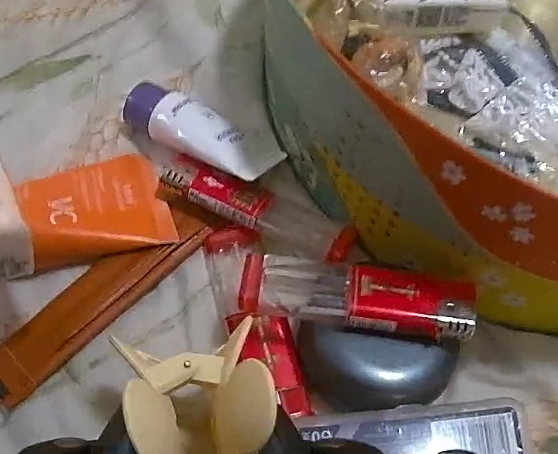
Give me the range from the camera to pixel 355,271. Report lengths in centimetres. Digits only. 19.7
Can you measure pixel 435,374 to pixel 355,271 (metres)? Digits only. 0.046
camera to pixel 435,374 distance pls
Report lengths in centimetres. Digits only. 19.0
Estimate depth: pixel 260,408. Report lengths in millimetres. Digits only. 117
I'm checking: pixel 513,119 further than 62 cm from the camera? No.
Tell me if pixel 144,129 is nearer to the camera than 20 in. Yes.
